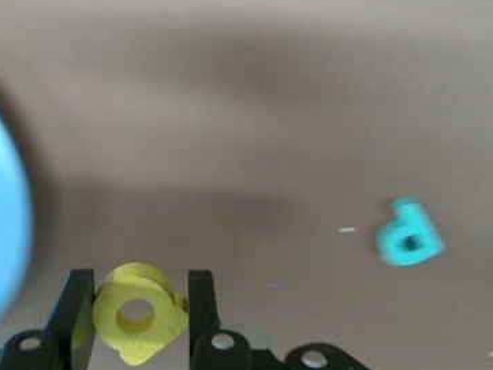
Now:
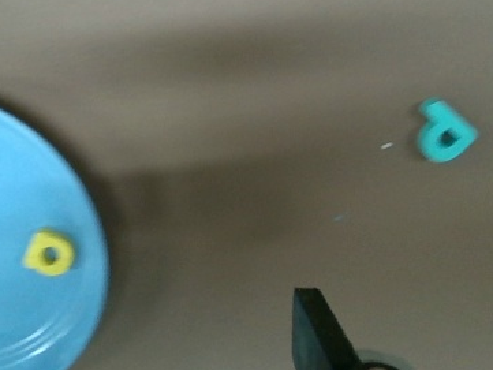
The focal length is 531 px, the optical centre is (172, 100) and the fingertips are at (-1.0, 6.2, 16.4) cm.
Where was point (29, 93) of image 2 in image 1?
out of view
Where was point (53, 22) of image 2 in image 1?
out of view
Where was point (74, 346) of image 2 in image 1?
out of view
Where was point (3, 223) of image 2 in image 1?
out of view
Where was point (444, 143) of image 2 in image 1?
[404, 246]
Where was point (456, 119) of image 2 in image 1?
[426, 227]
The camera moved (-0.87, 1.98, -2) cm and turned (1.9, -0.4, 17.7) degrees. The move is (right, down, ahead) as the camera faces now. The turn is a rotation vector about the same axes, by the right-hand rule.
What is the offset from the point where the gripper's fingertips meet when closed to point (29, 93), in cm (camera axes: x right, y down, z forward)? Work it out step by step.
In image 1: out of view, so can't triangulate
Depth ≈ 28.8 cm
Right of the camera = (x − centre x) × depth ÷ focal length = (29 − 172) × 28.8 ÷ 531 = -7.8 cm
Down from the camera = (y − centre y) × depth ÷ focal length = (93 − 100) × 28.8 ÷ 531 = -0.4 cm
Offset = (right, down, depth) − fingertips = (-7.8, -0.4, 28.8) − (-1.0, 6.2, 16.4) = (-6.8, -6.6, 12.4) cm
Between the fingers? no
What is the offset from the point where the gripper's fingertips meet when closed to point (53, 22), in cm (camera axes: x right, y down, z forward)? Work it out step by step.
In image 1: out of view, so can't triangulate
Depth ≈ 27.9 cm
Right of the camera = (x − centre x) × depth ÷ focal length = (53 − 172) × 27.9 ÷ 531 = -6.3 cm
Down from the camera = (y − centre y) × depth ÷ focal length = (22 − 100) × 27.9 ÷ 531 = -4.1 cm
Offset = (right, down, depth) − fingertips = (-6.3, -4.1, 27.9) − (-1.0, 6.2, 16.4) = (-5.3, -10.3, 11.5) cm
Between the fingers? no
